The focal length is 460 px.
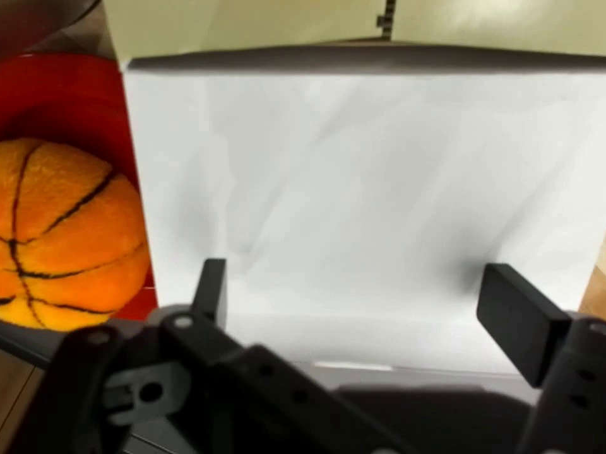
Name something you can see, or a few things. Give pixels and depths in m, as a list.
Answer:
- orange toy basketball [45,234]: 0.272 m
- red dish [49,82]: 0.290 m

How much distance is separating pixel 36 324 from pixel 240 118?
25.1cm

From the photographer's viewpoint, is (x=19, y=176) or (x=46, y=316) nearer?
(x=19, y=176)

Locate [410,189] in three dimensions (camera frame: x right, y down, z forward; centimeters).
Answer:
(3.4, -1.2, 15.1)

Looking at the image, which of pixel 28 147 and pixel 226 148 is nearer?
pixel 226 148

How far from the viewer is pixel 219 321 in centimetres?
13.0

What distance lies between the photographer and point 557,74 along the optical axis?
133 mm

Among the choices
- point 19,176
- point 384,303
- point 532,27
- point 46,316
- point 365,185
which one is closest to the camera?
point 532,27

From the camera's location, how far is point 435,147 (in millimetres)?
144

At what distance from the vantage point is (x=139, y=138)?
14.4 cm

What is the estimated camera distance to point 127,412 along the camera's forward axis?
0.107 metres

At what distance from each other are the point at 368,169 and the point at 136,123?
0.074 m

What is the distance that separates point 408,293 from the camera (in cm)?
16.9

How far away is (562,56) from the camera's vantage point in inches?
5.37

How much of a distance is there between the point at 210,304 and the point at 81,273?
20.3 cm

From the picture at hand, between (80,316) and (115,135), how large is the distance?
12.8cm

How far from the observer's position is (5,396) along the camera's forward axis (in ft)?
6.354

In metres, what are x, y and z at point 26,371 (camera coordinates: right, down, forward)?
(-1.269, 0.663, 2.041)
